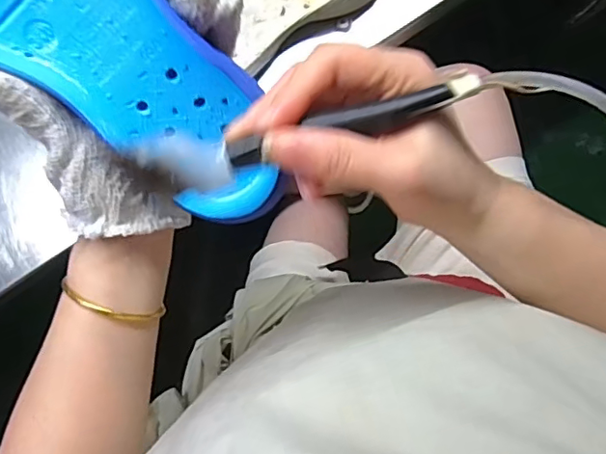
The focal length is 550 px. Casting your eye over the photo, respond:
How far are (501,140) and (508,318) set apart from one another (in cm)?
36.0

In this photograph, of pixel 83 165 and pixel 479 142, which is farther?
pixel 479 142

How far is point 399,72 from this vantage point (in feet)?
0.782

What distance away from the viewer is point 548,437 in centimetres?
21.1

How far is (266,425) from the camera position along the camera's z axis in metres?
0.233

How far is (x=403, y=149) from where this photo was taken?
231 mm

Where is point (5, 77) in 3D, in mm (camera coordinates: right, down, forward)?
(-137, -69, 247)

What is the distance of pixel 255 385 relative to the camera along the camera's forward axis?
27.6 centimetres

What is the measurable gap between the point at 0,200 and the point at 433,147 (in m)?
0.449

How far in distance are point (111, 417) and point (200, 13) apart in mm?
227

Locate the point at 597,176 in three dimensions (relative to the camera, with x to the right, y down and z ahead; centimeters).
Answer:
(67.2, -11.7, 127.8)

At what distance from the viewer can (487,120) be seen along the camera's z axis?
0.591 metres

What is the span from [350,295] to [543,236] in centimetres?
12.7

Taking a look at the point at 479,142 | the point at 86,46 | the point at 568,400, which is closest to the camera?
the point at 568,400

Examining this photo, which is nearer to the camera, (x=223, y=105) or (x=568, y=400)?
(x=568, y=400)

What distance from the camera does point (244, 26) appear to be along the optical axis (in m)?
0.511

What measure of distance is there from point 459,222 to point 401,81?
0.071 m

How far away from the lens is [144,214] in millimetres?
303

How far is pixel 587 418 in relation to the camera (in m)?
0.216

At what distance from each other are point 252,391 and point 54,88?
6.82 inches

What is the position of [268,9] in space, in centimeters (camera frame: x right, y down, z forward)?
(-3.3, -20.7, 51.6)

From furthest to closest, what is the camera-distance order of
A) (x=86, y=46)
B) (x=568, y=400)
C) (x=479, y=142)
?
(x=479, y=142)
(x=86, y=46)
(x=568, y=400)

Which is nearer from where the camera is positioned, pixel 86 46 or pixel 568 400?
pixel 568 400
